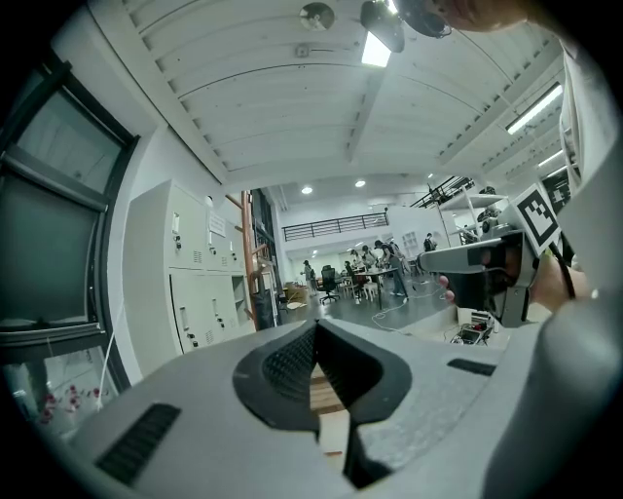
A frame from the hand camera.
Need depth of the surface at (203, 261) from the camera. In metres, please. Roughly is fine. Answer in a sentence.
Looking through the camera, the surface at (203, 261) is about 0.8m away.
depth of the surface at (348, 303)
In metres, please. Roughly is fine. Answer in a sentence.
The range from the camera to the surface at (348, 303) is 3.6m.
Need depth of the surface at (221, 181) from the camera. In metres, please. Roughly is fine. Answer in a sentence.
The distance between the lens and the surface at (221, 181) is 1.8m.
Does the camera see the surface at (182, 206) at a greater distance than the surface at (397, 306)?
no
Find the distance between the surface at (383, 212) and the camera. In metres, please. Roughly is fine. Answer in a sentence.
Relative to the camera, the surface at (383, 212) sits at a depth of 5.1m.
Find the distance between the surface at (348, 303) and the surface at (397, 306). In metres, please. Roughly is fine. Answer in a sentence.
Measured in 3D, the distance from the surface at (348, 303) to the surface at (397, 306) is 1.3m.
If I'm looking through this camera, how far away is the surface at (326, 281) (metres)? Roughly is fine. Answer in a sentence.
The picture puts the surface at (326, 281) at a depth of 4.5m.
